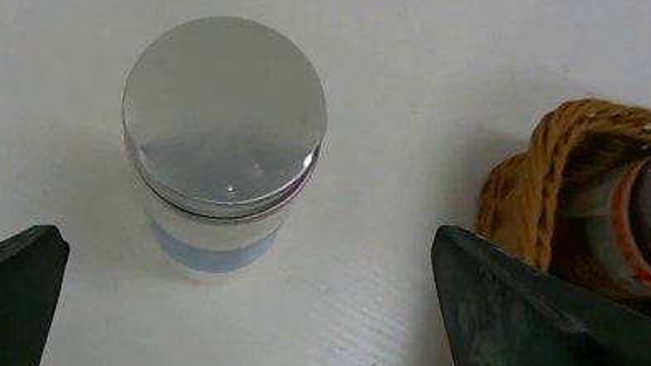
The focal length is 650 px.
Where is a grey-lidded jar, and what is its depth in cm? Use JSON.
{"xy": [224, 101], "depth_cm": 17.9}
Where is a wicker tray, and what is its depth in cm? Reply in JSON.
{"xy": [588, 136], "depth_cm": 29.4}
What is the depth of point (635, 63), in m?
0.38
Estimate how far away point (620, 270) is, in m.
0.28
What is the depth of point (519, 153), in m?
0.35
